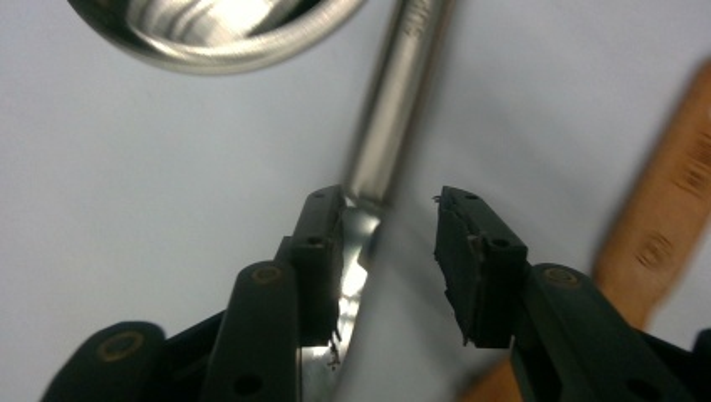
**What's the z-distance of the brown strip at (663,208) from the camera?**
Approx. 12.5 centimeters.

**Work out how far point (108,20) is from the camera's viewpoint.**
Approx. 14.5 centimeters.

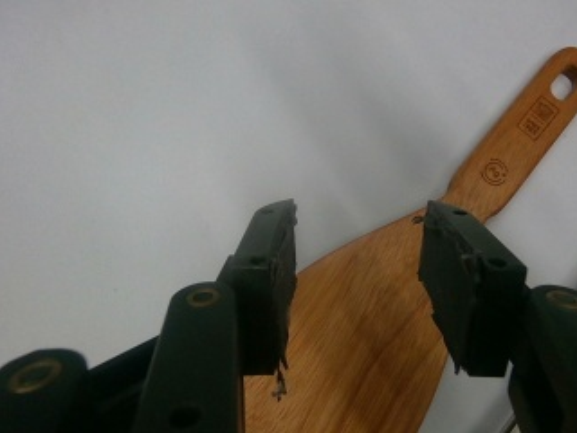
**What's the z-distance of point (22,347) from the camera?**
Approx. 15.9 centimeters.

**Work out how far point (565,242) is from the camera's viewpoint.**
Approx. 16.1 centimeters.

